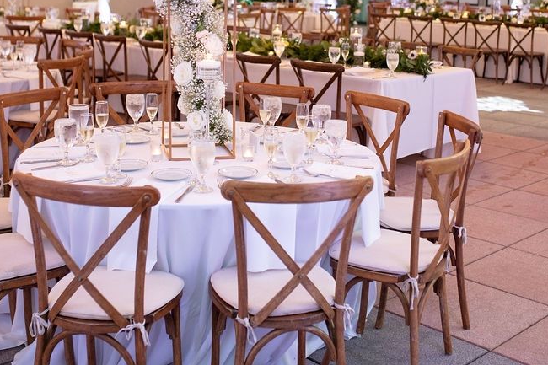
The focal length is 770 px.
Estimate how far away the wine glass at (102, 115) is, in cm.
346.1
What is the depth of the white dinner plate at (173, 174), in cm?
296.1
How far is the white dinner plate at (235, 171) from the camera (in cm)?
302.9
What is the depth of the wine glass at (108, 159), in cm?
281.2
